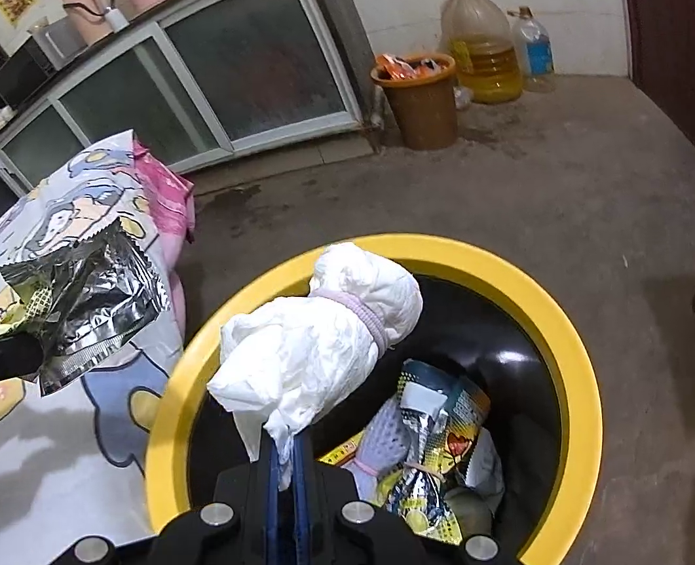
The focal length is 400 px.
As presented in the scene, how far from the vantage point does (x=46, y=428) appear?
0.202 meters

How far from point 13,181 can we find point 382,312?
7.382ft

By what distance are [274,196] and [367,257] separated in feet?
4.186

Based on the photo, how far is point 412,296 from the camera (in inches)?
5.49

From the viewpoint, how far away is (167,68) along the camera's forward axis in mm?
1114

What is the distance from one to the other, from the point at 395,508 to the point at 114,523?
8.29 inches

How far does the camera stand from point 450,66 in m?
1.090

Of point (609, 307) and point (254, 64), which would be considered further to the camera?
point (254, 64)

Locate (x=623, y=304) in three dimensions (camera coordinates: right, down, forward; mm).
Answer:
(604, 25, 722)

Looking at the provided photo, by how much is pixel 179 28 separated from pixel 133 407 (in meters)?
1.229

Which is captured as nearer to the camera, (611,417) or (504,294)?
(504,294)

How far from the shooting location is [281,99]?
48.47 inches

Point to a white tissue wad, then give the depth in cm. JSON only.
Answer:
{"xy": [316, 350], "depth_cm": 11.8}

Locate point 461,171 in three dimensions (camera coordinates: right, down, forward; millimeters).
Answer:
(350, -338, 1158)

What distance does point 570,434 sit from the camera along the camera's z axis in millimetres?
171

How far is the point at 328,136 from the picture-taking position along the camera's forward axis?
51.91 inches

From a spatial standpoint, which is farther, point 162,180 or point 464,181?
point 464,181

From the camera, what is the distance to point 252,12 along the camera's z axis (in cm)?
98.4
